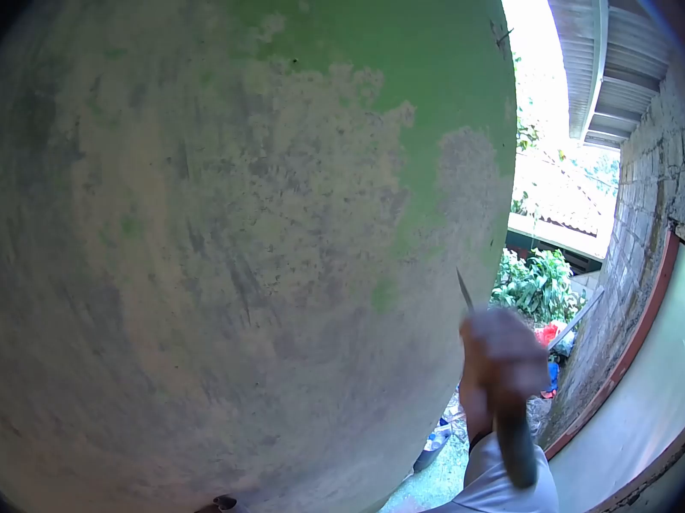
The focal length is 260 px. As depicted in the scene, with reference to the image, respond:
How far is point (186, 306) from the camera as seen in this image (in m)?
0.145

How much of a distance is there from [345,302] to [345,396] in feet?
0.449

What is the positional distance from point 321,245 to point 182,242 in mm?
97

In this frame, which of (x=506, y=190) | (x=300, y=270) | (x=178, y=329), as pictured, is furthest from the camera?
(x=506, y=190)

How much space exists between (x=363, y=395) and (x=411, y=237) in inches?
8.04

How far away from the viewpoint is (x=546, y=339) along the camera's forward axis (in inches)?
83.67

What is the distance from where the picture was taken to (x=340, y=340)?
0.238 m

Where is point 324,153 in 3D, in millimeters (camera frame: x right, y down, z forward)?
(-12, -70, 168)

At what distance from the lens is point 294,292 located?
0.192m

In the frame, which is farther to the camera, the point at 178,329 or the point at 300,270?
the point at 300,270

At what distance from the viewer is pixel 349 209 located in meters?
0.195

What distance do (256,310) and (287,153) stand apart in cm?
11.0

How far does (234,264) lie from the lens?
158mm

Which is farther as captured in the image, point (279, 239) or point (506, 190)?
point (506, 190)

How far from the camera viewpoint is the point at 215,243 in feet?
0.479

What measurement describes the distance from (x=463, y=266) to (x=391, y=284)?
5.28 inches

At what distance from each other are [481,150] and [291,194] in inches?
9.70

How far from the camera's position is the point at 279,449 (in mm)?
251

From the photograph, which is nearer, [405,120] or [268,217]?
[268,217]

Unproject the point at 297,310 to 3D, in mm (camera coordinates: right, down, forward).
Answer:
(-34, 42, 198)

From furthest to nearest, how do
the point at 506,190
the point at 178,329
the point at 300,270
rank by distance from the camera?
the point at 506,190
the point at 300,270
the point at 178,329

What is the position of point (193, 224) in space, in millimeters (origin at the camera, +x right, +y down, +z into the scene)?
(-86, -20, 135)

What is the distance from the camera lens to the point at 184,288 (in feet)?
0.462
